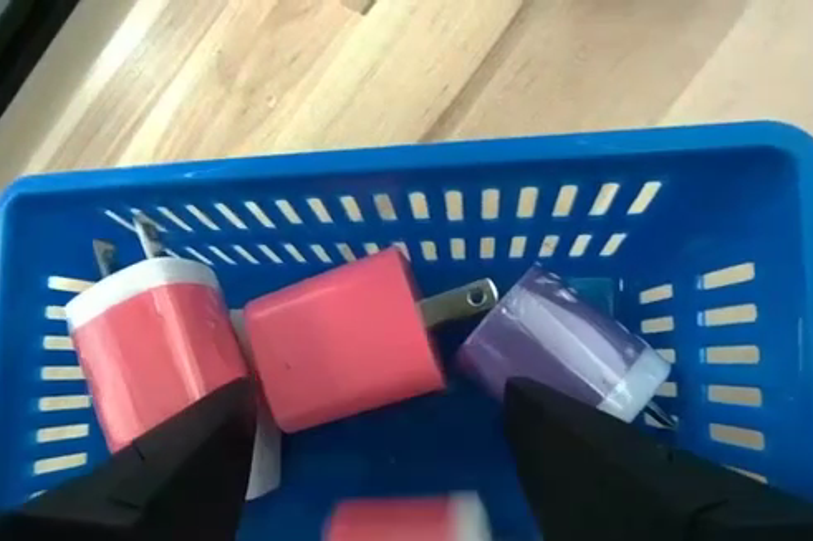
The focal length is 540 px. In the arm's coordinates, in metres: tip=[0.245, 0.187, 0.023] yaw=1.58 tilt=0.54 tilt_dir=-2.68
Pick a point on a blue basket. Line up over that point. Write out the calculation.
Blue basket: at (729, 197)
Going straight down, the gripper lands at: (389, 395)
Error right in the image ~ 0.062 m
Error up in the image ~ 0.035 m
Image right, in the arm's axes = (cos(yaw), sin(yaw)) = (cos(1.58), sin(1.58)) = (-0.009, 1.000)
Image up, in the arm's axes = (-sin(yaw), cos(yaw)) = (-1.000, -0.009)
Move = error right * image right + error up * image up = 0.062 * (-0.009, 1.000) + 0.035 * (-1.000, -0.009) = (-0.036, 0.062) m
Target = tip + move = (0.245, 0.187) + (-0.036, 0.062) = (0.209, 0.249) m
Distance to move = sqrt((-0.036)**2 + 0.062**2) = 0.072 m
Lined up already (within 0.02 m)? 0.072 >= 0.02, so no
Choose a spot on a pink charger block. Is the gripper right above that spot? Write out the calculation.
Pink charger block: at (340, 338)
Going straight down, the gripper lands at: (389, 395)
Error right in the image ~ -0.010 m
Error up in the image ~ 0.013 m
Image right, in the arm's axes = (cos(yaw), sin(yaw)) = (cos(1.58), sin(1.58)) = (-0.009, 1.000)
Image up, in the arm's axes = (-sin(yaw), cos(yaw)) = (-1.000, -0.009)
Move = error right * image right + error up * image up = -0.010 * (-0.009, 1.000) + 0.013 * (-1.000, -0.009) = (-0.013, -0.010) m
Target = tip + move = (0.245, 0.187) + (-0.013, -0.010) = (0.232, 0.177) m
Distance to move = sqrt((-0.013)**2 + (-0.010)**2) = 0.016 m
Lined up (within 0.02 m)? 0.016 < 0.02, so yes
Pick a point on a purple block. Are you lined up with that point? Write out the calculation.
Purple block: at (563, 346)
Going straight down, the gripper lands at: (389, 395)
Error right in the image ~ 0.036 m
Error up in the image ~ 0.011 m
Image right, in the arm's axes = (cos(yaw), sin(yaw)) = (cos(1.58), sin(1.58)) = (-0.009, 1.000)
Image up, in the arm's axes = (-sin(yaw), cos(yaw)) = (-1.000, -0.009)
Move = error right * image right + error up * image up = 0.036 * (-0.009, 1.000) + 0.011 * (-1.000, -0.009) = (-0.011, 0.036) m
Target = tip + move = (0.245, 0.187) + (-0.011, 0.036) = (0.234, 0.223) m
Distance to move = sqrt((-0.011)**2 + 0.036**2) = 0.038 m
Lined up (within 0.02 m)? 0.038 >= 0.02, so no
